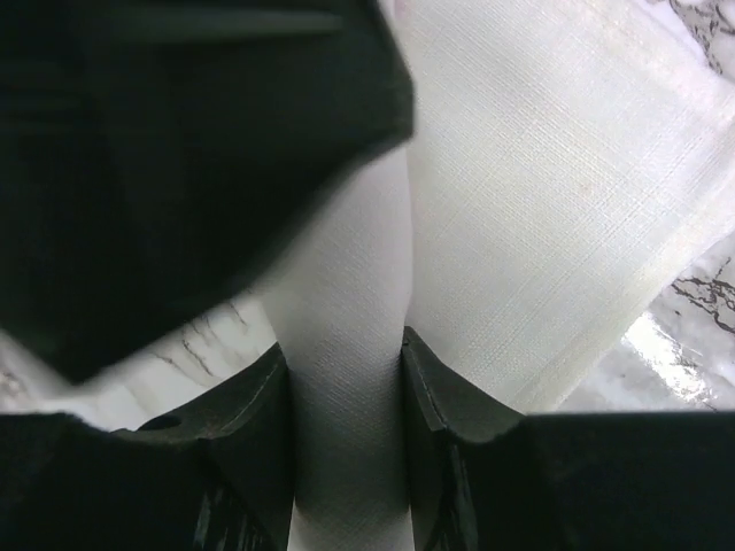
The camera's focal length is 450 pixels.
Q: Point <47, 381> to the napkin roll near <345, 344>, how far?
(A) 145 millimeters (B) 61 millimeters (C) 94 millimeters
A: A
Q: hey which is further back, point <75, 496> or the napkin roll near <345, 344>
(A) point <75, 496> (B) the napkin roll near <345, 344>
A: B
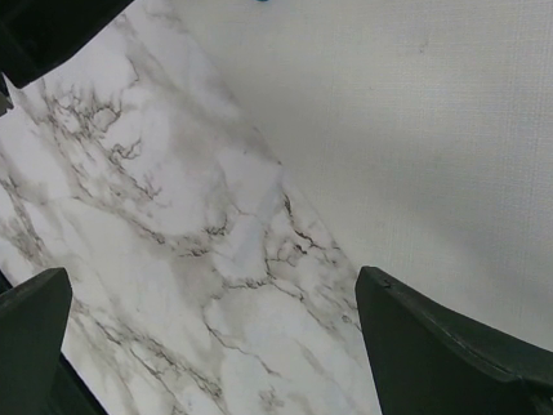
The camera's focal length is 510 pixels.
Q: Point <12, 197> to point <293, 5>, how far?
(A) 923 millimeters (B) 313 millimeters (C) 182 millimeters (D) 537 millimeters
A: B
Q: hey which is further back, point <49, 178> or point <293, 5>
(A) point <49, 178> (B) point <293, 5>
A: A
